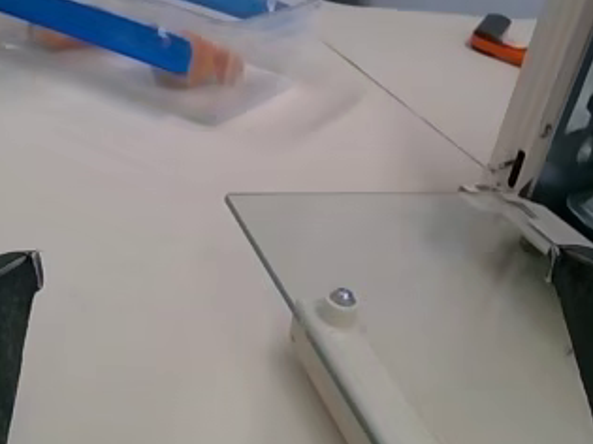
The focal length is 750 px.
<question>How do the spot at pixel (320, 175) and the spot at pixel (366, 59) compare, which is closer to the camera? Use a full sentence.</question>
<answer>Looking at the spot at pixel (320, 175) and the spot at pixel (366, 59), what sits nearer the lens is the spot at pixel (320, 175).</answer>
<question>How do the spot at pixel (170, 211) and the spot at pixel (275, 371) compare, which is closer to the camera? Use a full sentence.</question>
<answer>Looking at the spot at pixel (170, 211) and the spot at pixel (275, 371), what sits nearer the lens is the spot at pixel (275, 371).</answer>
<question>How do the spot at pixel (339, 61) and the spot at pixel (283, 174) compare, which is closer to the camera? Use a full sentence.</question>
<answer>Looking at the spot at pixel (339, 61) and the spot at pixel (283, 174), what sits nearer the lens is the spot at pixel (283, 174).</answer>
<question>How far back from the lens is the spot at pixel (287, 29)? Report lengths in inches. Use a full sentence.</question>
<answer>The depth of the spot at pixel (287, 29) is 20.2 inches.</answer>
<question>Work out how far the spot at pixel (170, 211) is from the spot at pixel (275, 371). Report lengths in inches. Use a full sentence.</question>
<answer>The direct distance between the spot at pixel (170, 211) and the spot at pixel (275, 371) works out to 4.5 inches.</answer>
